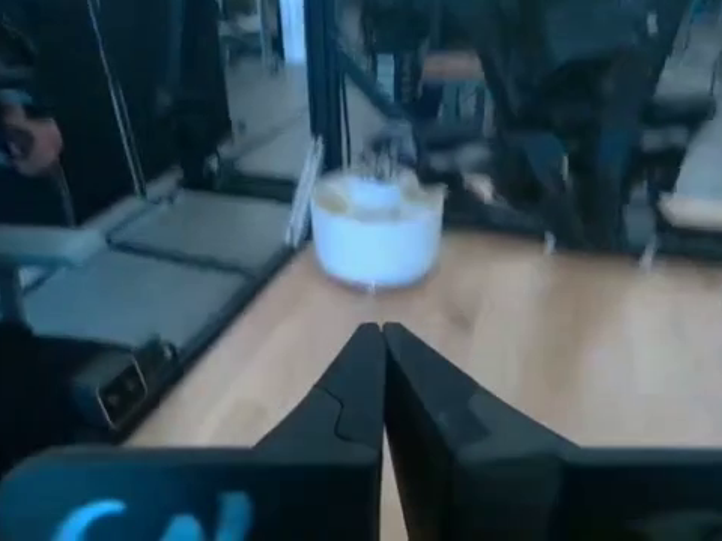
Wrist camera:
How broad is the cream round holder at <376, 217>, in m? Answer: 0.142
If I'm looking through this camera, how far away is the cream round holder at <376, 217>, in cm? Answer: 52.5
